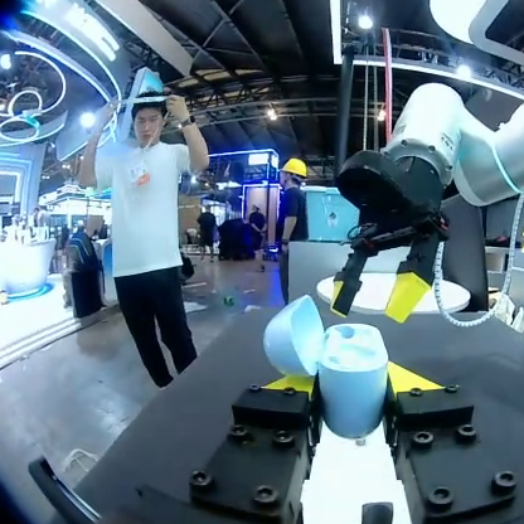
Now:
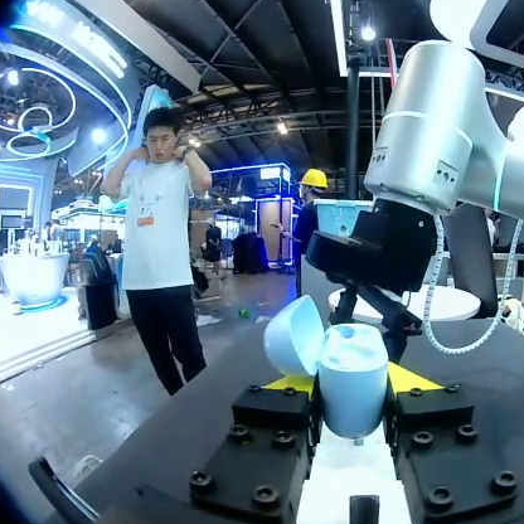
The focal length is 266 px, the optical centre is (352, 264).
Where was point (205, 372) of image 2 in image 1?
[197, 363]
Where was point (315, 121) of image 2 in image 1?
[305, 108]
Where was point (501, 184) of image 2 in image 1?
moved
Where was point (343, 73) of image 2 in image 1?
[337, 61]
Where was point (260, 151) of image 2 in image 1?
[248, 137]
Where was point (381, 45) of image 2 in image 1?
[377, 34]
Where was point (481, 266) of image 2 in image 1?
[472, 258]
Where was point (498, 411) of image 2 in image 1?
[495, 407]
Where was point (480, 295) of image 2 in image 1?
[470, 287]
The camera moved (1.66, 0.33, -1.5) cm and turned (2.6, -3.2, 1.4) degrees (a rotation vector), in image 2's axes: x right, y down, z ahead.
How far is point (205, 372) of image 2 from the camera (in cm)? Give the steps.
Match in image 1: (197, 363)
Lens distortion: too large to triangulate
Depth by eye ≈ 37.4 cm
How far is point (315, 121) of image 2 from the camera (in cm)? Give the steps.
Match in image 1: (305, 108)
Lens distortion: too large to triangulate
Depth by eye ≈ 521.4 cm
